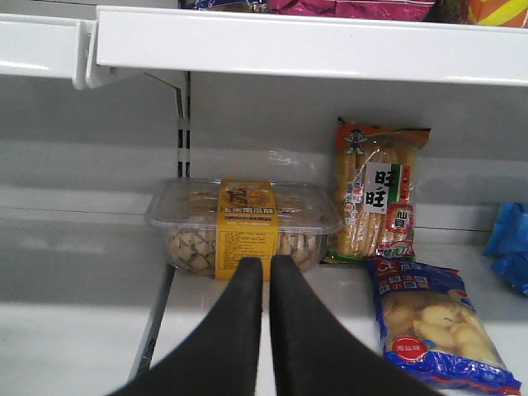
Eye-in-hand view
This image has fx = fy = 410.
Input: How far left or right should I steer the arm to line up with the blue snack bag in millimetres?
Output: 175 millimeters right
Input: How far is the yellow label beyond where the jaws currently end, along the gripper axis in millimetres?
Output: 324 millimeters
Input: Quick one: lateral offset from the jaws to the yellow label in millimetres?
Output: 18 millimeters left
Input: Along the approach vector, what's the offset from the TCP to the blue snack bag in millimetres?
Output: 239 millimeters
